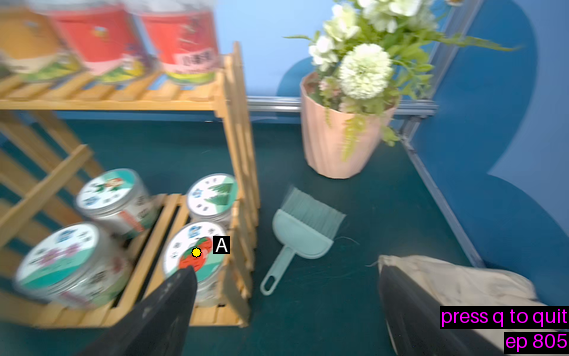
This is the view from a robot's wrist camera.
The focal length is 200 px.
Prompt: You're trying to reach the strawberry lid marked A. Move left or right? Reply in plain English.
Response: The strawberry lid marked A is positioned to the gripper's left.

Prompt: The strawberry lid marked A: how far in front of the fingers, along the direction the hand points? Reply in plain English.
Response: Only counting the approach direction, the strawberry lid marked A is forward of the fingertip plane by 122 millimetres.

